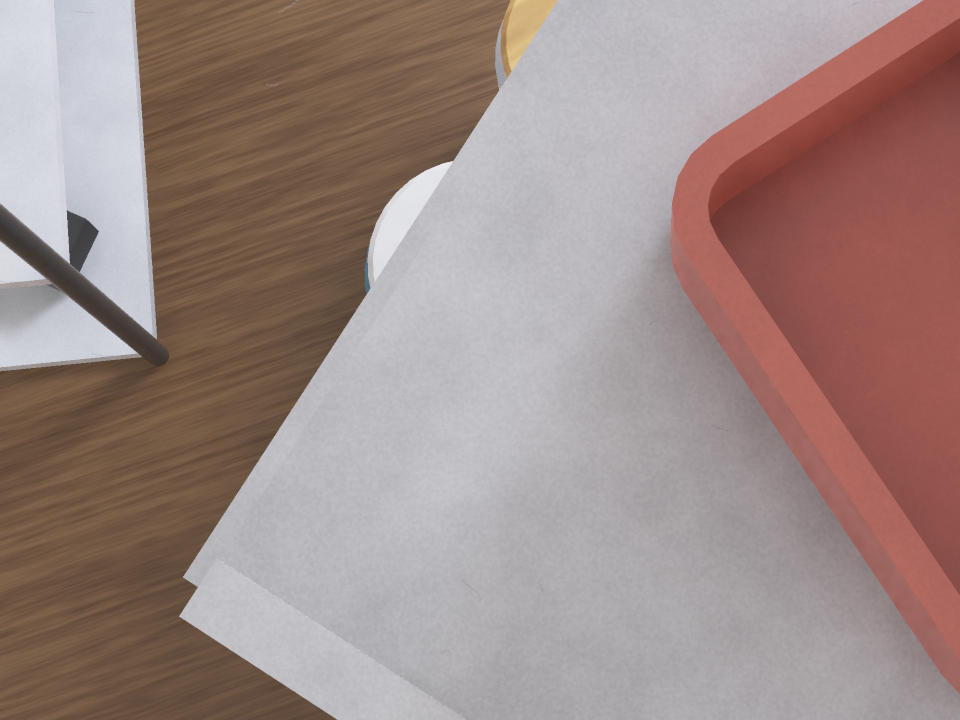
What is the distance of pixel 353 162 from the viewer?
3.079 feet

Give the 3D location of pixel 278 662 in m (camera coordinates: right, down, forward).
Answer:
(-0.037, 0.055, 0.443)

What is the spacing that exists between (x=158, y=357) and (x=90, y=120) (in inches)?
3.90

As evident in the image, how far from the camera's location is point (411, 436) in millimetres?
449

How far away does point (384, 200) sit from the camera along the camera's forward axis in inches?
36.81

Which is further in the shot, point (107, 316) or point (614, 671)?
point (107, 316)

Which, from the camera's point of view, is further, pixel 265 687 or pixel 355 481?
pixel 265 687

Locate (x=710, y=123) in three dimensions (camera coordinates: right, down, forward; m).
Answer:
(0.043, -0.044, 0.455)

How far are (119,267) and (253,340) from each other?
2.30 inches

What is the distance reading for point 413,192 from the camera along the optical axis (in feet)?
2.612

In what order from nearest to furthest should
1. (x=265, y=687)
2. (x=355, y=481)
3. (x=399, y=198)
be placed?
(x=355, y=481) < (x=399, y=198) < (x=265, y=687)

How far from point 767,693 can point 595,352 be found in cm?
7.0

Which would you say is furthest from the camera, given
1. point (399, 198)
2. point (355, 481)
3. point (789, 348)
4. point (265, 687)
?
point (265, 687)

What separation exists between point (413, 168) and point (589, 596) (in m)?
0.510

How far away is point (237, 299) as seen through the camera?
933mm

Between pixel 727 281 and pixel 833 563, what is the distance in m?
0.059

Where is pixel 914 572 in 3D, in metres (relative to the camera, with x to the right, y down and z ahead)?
(0.073, 0.036, 0.407)

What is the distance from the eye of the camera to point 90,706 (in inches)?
35.84

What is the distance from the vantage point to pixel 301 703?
905 millimetres

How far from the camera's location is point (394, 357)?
0.452 metres

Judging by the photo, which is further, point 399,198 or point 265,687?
point 265,687

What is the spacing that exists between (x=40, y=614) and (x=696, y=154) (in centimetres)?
55.2

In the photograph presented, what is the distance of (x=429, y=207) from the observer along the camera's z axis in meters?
0.456
